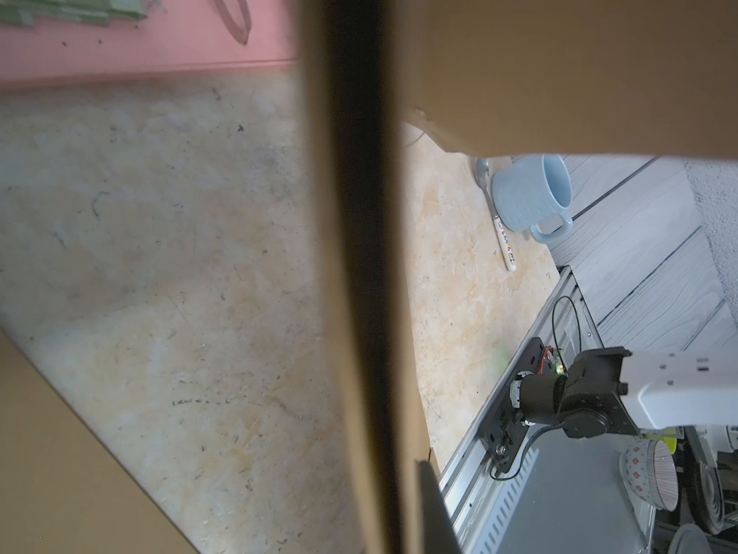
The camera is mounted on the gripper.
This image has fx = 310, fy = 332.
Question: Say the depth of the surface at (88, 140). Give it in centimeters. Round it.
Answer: 23 cm, roughly.

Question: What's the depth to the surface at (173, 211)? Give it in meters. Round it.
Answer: 0.24 m.

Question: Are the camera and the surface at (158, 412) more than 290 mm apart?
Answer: no

